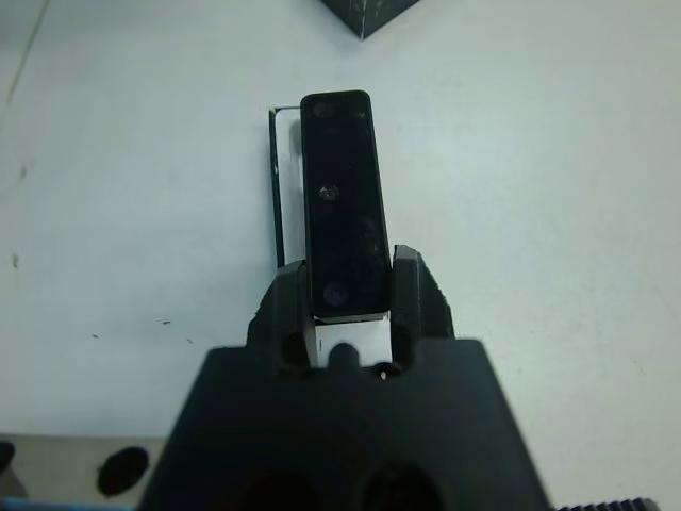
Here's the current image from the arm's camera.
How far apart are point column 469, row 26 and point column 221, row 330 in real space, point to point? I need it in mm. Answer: They're about 227 millimetres apart.
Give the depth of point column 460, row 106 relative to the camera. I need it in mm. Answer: It's about 182 millimetres away.
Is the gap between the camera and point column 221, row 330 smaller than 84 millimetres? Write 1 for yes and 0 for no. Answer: 0
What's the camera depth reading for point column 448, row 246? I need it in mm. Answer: That's 171 millimetres.
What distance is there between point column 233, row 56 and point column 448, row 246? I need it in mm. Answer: It's about 162 millimetres.
